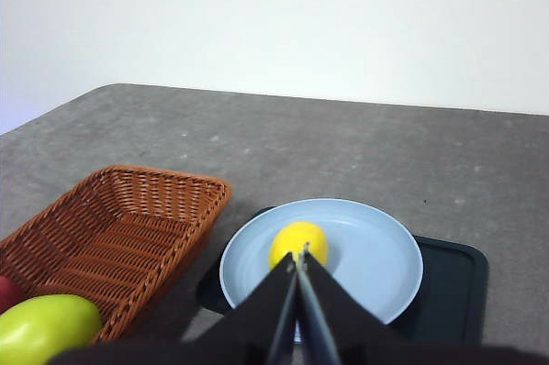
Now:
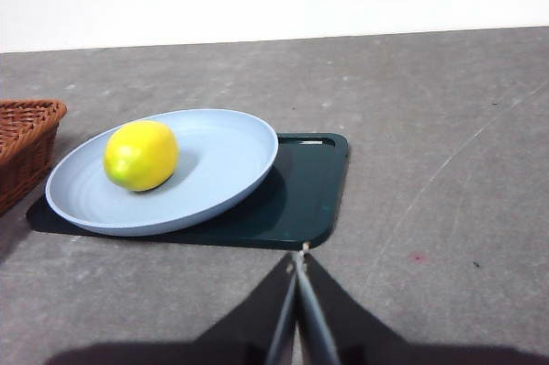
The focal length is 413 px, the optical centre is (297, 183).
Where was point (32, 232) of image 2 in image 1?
[201, 309]
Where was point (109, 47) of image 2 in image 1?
[243, 92]
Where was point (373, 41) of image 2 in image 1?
[504, 122]
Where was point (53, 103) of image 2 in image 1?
[221, 185]
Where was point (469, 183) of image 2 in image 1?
out of view
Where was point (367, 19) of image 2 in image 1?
[500, 97]
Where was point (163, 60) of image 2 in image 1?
[294, 116]
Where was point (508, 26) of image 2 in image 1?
out of view
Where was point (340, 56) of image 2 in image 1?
[469, 137]
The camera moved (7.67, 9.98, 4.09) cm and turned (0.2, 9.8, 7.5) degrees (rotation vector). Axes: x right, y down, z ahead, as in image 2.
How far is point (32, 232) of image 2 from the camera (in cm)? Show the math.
Same point in image 1: (201, 309)
Lens distortion: small
With the camera's turn undone = (201, 309) rotated by (-0.2, -9.8, -7.5) degrees = (142, 334)
Shift in x = 142 − 32 = 110 px
Pixels from centre = 142 − 297 = -155 px
Depth = (focal length × move right − pixels from centre × move ahead) / shift = (413 × 7.67 − (-155) × 4.09) / 110 = (3167.71 − (-633.95)) / 110 = 3801.66 / 110 = 34.6 cm
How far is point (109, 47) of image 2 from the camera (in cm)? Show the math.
Same point in image 1: (243, 92)
Lens distortion: small
With the camera's turn undone = (243, 92) rotated by (-0.2, -9.8, -7.5) degrees = (157, 103)
Shift in y = 103 − 47 = 56 px
Pixels from centre = 103 − 183 = -80 px
Depth = (focal length × move down − pixels from centre × move ahead) / shift = (413 × 9.98 − (-80) × 4.09) / 56 = (4121.74 − (-327.2)) / 56 = 4448.94 / 56 = 79.4 cm
